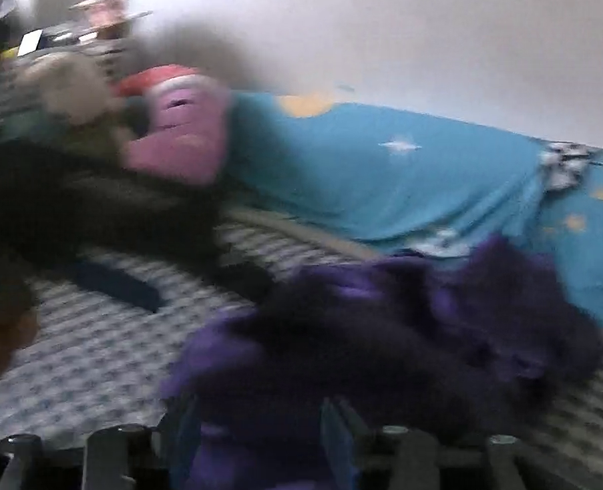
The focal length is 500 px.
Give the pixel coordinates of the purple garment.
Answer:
[422, 332]

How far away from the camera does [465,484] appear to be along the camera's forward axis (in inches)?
3.04

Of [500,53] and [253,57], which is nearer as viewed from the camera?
[500,53]

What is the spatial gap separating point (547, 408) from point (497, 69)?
1.363ft

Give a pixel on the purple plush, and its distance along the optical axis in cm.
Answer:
(181, 133), 66.6 cm

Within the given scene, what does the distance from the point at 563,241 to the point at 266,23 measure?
23.31 inches

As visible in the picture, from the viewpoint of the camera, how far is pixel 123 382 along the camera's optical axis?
0.391 metres

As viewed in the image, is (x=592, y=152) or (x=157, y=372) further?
(x=592, y=152)

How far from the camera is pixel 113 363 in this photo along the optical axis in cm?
41.3

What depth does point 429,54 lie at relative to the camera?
2.053ft

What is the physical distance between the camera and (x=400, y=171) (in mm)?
596

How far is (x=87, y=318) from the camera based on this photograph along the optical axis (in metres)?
0.479

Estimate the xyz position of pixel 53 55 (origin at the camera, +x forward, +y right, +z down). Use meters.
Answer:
(0.650, -0.368, -0.297)

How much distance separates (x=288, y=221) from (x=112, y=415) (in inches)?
15.27

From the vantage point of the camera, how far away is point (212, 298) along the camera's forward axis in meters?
0.520

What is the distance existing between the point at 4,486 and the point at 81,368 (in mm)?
379

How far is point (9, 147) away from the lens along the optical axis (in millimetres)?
146

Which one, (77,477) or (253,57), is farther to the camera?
(253,57)

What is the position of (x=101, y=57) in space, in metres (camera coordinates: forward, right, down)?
(0.825, -0.361, -0.357)
